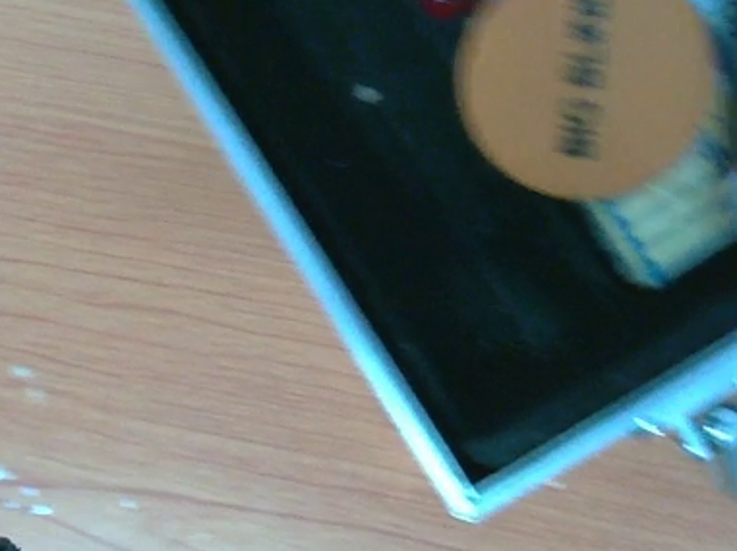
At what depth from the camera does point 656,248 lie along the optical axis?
15.7cm

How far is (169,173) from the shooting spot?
0.192 metres

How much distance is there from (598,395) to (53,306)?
13.4 centimetres

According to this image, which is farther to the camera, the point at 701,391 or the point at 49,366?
the point at 49,366

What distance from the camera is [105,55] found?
0.195 metres

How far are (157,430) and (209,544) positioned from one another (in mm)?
32

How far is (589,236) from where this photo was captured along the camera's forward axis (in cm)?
16.6

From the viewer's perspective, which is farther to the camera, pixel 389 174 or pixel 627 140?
pixel 389 174

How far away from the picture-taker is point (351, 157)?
18.3 cm

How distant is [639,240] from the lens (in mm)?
158

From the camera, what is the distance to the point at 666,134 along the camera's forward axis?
155 mm

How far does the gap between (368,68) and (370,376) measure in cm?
7.6

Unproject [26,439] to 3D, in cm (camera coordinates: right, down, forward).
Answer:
(-8.9, 4.3, 18.9)

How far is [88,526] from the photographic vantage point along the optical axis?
0.186 m

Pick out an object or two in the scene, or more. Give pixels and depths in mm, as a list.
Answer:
- open metal case (324, 211): 165 mm

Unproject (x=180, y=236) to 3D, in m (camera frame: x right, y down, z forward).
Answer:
(-0.048, -0.010, 0.191)

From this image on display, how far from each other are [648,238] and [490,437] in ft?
0.167
